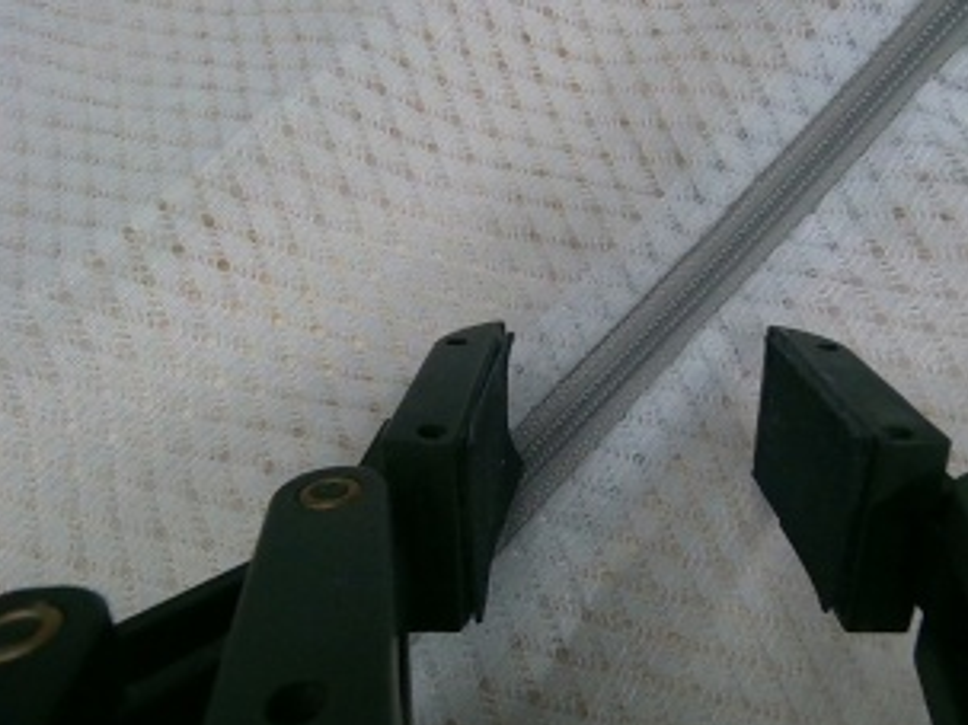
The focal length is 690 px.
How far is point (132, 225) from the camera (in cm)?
12.9
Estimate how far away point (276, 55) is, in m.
0.14
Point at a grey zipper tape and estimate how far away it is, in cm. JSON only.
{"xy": [570, 423], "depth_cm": 12.1}
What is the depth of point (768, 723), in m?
0.10
